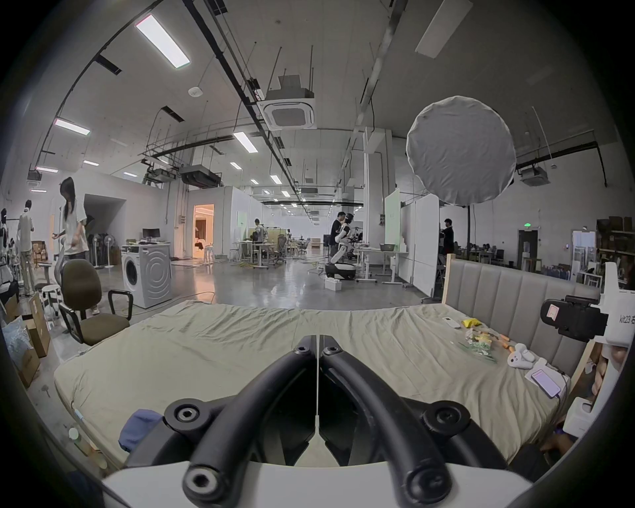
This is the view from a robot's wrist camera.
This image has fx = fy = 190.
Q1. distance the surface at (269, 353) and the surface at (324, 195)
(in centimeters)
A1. The surface at (269, 353) and the surface at (324, 195) sit about 756.4 centimeters from each other.

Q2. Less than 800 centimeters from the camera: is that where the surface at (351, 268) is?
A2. Yes

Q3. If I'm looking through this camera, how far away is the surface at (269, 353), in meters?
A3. The depth of the surface at (269, 353) is 0.673 meters.

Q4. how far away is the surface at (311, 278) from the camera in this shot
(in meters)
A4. The camera sees the surface at (311, 278) at a depth of 4.396 meters.

